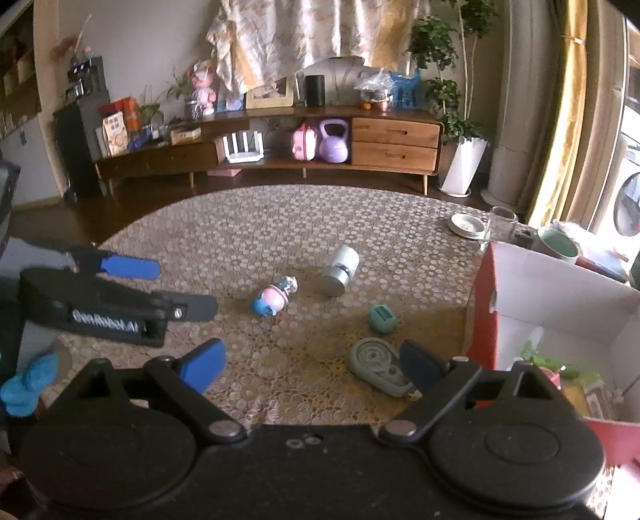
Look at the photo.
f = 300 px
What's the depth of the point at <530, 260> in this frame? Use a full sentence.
Relative to the camera, the point at <530, 260> sits at a depth of 29.4 centimetres.
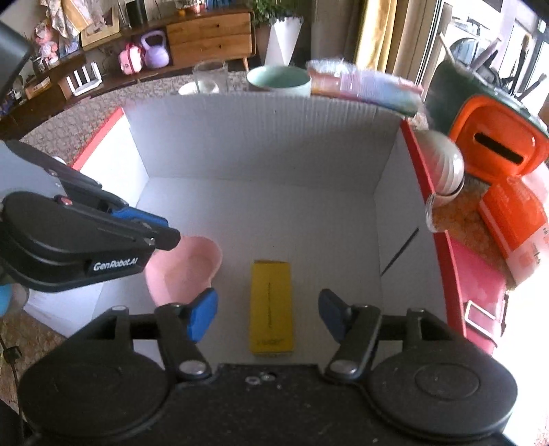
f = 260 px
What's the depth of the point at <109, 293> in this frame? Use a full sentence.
Relative to the camera, the point at <109, 293> sits at a depth of 21.2 centimetres.
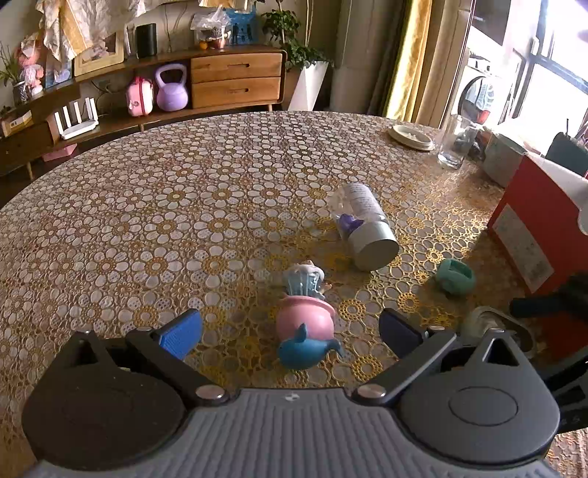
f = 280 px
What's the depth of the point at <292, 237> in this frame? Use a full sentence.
Relative to the camera, the point at <292, 237> sits at a depth of 23.6 centimetres.
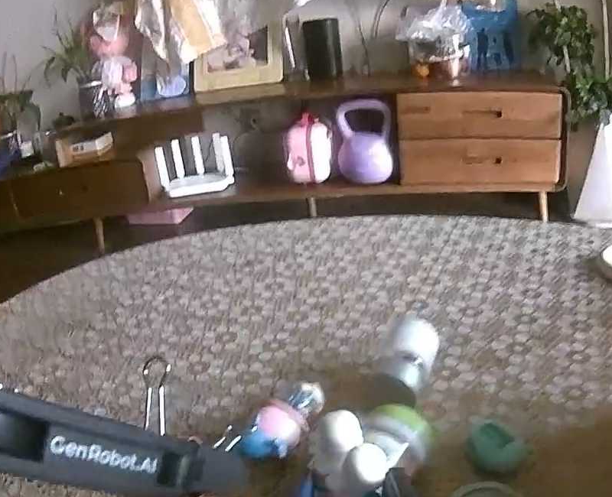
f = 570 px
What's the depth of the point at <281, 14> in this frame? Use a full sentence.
Relative to the camera, the point at <281, 14> sits at a depth of 181.4 centimetres.
